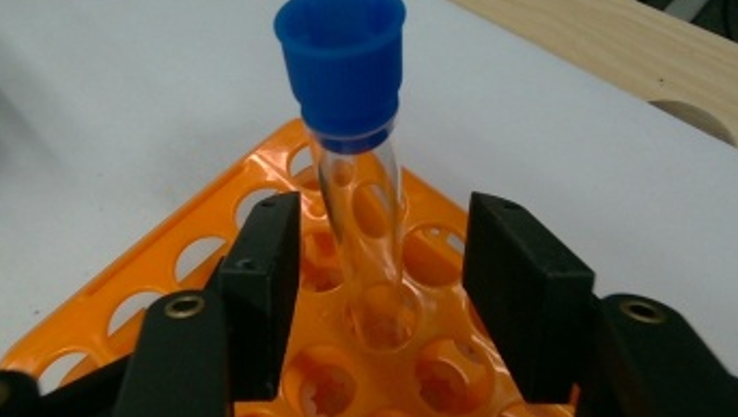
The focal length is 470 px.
distance from point (115, 209) to point (670, 82) (cm) ... 28.3
more distant: point (668, 164) or point (384, 130) ... point (668, 164)
point (115, 209) range from camera (cm) ... 19.0
depth to point (336, 192) (cm) ... 6.8
